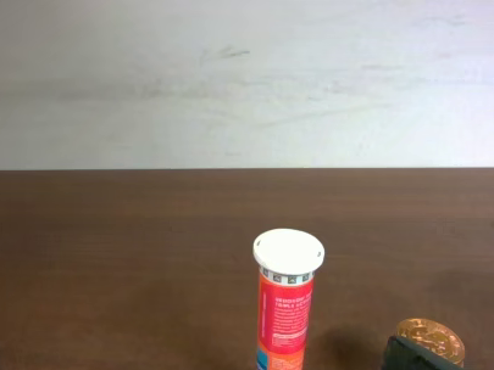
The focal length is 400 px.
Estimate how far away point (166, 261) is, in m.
0.426
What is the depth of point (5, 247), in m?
0.473
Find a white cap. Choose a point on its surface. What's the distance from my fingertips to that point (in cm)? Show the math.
Where the fingertips would meet: pixel (189, 359), depth ≈ 9.5 cm
White cap: pixel (287, 250), depth ≈ 18.8 cm
Ahead = object depth − fingertip depth = 18.8 − 9.5 = 9.3 cm
Right of the fingertips ≈ 4.5 cm
Down from the fingertips ≈ -1.9 cm
Distance = √(ahead² + right² + down²) = √(9.3² + 4.5² + (-1.9)²) = 10.5 cm
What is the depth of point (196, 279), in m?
0.397
